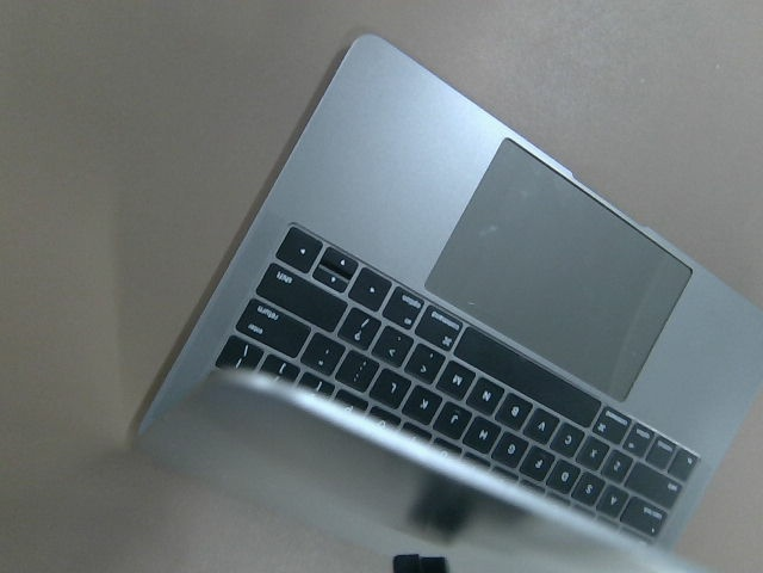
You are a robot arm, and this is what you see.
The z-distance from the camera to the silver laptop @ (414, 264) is 27.3 cm.
